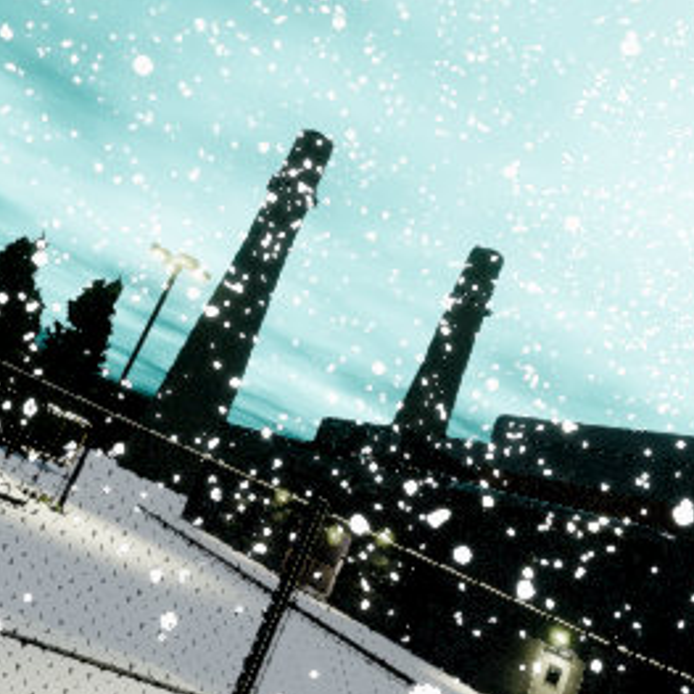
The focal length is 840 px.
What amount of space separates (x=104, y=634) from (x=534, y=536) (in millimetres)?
22981

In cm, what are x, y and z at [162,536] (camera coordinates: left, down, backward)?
(889, 901, -4027)

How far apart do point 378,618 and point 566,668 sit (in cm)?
1088

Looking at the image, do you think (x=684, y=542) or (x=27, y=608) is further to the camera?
(x=27, y=608)

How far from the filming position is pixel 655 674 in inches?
330

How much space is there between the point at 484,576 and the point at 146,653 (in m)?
23.1

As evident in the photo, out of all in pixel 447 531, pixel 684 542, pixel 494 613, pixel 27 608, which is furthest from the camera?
pixel 447 531

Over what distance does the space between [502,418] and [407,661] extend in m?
12.2

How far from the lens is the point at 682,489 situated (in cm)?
2972

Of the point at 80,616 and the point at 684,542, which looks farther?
the point at 80,616

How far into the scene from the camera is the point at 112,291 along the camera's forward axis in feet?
180

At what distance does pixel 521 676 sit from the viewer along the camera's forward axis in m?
31.7

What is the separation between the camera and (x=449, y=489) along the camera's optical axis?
37.6m

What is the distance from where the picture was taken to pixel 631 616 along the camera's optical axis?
2908 cm

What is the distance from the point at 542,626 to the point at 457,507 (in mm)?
8567

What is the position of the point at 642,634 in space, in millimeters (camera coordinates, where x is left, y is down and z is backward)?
(-9552, 9332, -28446)

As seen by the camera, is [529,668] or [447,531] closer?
[529,668]

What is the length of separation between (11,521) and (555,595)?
19662mm

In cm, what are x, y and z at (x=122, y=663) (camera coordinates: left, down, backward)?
(320, 446, -1199)

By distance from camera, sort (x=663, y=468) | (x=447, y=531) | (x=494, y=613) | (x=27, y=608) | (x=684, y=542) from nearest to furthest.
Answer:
(x=684, y=542), (x=27, y=608), (x=663, y=468), (x=494, y=613), (x=447, y=531)

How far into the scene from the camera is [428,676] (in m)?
28.9

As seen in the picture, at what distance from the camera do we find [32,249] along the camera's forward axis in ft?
189

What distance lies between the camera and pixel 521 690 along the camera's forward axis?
31407 mm
